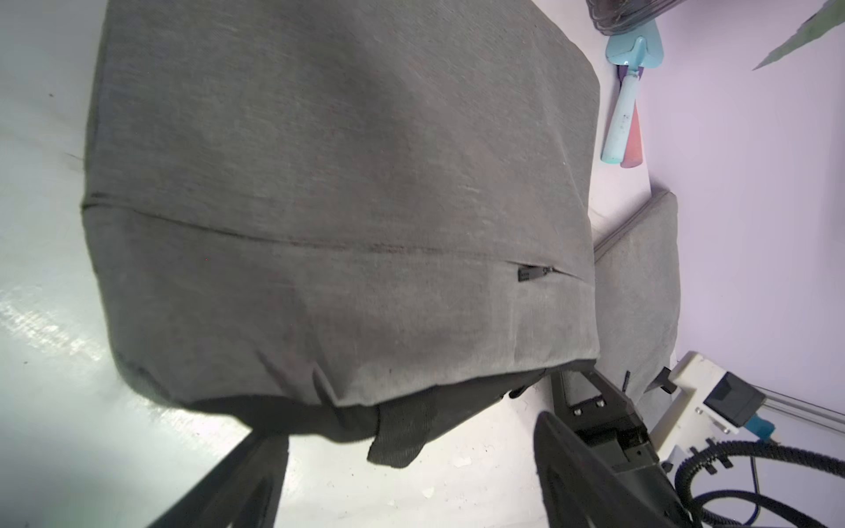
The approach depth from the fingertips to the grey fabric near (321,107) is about 0.082 meters.
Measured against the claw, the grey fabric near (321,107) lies left.
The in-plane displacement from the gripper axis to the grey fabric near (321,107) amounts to 0.042 meters to the left and 0.086 meters up.
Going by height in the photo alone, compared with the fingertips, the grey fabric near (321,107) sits higher.
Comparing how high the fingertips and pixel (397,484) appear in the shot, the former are higher.
